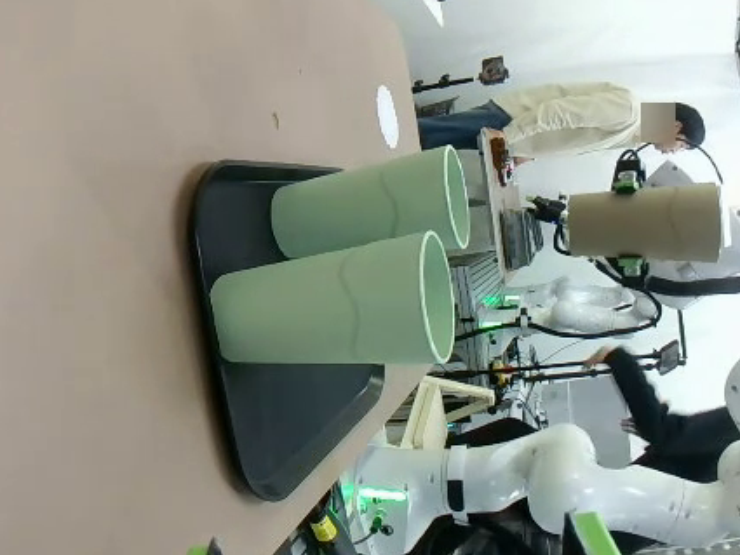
### narrower than 5.5cm, the mint cup at (x=368, y=305)?
No

### How far back from the lens is the mint cup at (x=368, y=305)?
36.8cm

### Compute the real length of the mint cup at (x=368, y=305).
16.1cm

